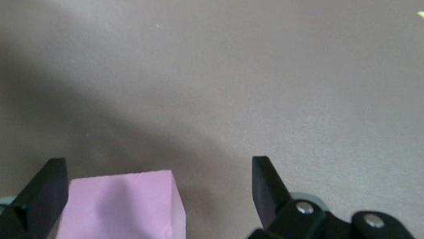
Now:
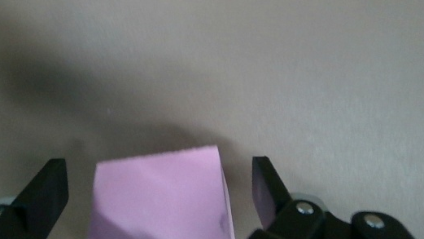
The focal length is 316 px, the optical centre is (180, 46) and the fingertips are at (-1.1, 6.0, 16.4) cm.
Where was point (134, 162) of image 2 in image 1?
[103, 179]
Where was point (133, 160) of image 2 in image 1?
[102, 178]
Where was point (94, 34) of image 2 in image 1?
[81, 66]
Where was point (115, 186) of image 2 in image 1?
[85, 199]
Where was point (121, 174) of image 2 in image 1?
[91, 189]
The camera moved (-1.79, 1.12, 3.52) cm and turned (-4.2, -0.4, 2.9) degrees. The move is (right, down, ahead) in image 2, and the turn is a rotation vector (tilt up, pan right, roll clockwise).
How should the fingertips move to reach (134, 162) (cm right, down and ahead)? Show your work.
In image 1: (103, 179)
Lens distortion: small
With the camera's turn undone = (103, 179) rotated by (4.2, 0.4, -2.9) degrees = (113, 156)
Parallax in x = 113 - 134 = -21 px
Pixels from centre = 113 - 180 = -67 px
Depth = (focal length · move right - pixels from centre · move ahead) / parallax = (316 · (-1.79) - (-67) · 3.52) / (-21) = (-565.64 - (-235.84)) / (-21) = -329.8 / (-21) = 15.7 cm
Right of the camera = (x - centre x) · depth / focal length = (134 - 180) · 15.7 / 316 = -2.3 cm
Down from the camera = (y - centre y) · depth / focal length = (162 - 46) · 15.7 / 316 = 5.8 cm
Offset = (right, down, depth) - fingertips = (-2.3, 5.8, 15.7) - (-1.1, 6.0, 16.4) = (-1.2, -0.2, -0.7) cm
Between the fingers? yes
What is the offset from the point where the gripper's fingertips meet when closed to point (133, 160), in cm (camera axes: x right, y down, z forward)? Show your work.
In image 1: (102, 178)
Lens distortion: small
With the camera's turn undone = (102, 178) rotated by (4.2, 0.4, -2.9) degrees = (112, 155)
Parallax in x = 112 - 133 = -21 px
Pixels from centre = 112 - 180 = -68 px
Depth = (focal length · move right - pixels from centre · move ahead) / parallax = (316 · (-1.79) - (-68) · 3.52) / (-21) = (-565.64 - (-239.36)) / (-21) = -326.28 / (-21) = 15.5 cm
Right of the camera = (x - centre x) · depth / focal length = (133 - 180) · 15.5 / 316 = -2.3 cm
Down from the camera = (y - centre y) · depth / focal length = (160 - 46) · 15.5 / 316 = 5.6 cm
Offset = (right, down, depth) - fingertips = (-2.3, 5.6, 15.5) - (-1.1, 6.0, 16.4) = (-1.2, -0.4, -0.9) cm
Between the fingers? yes
